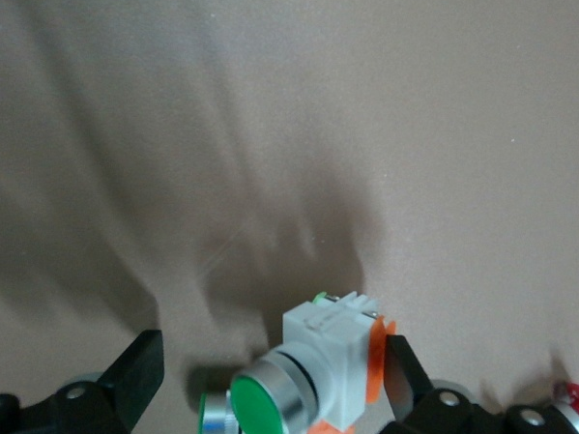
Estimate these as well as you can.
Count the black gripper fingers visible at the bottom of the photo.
Two
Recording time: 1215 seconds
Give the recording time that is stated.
1215 seconds
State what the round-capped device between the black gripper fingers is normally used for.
Pressing to operate a machine or circuit
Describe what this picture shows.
Two black gripper fingers reach in from the bottom edge around a green push button with a silver ring and a white and orange body, above a plain greyish-beige surface with soft shadows.
Of the spot at column 477, row 297 and the green button @ column 318, row 374, which one is farther from the camera? Answer in a sentence.
Comparing the spot at column 477, row 297 and the green button @ column 318, row 374, the more distant object is the spot at column 477, row 297.
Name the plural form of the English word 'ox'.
Oxen
